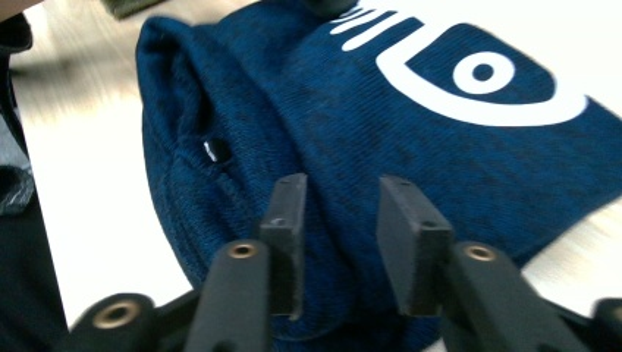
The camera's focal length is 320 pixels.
(1) How far off is the small dark tag near (214, 151) from whoever took this picture in meters?
Solution: 0.142 metres
(2) Distance of pixel (151, 269) from the lens in meters?
Solution: 0.151 metres
(3) What is the depth value of pixel (360, 297) in meters?
Solution: 0.098 metres
(4) Determine the distance from pixel (191, 220) to pixel (55, 134). [meters]
Solution: 0.171 metres
(5) Estimate how far from the lens pixel (539, 87) is. [meters]
Solution: 0.141 metres
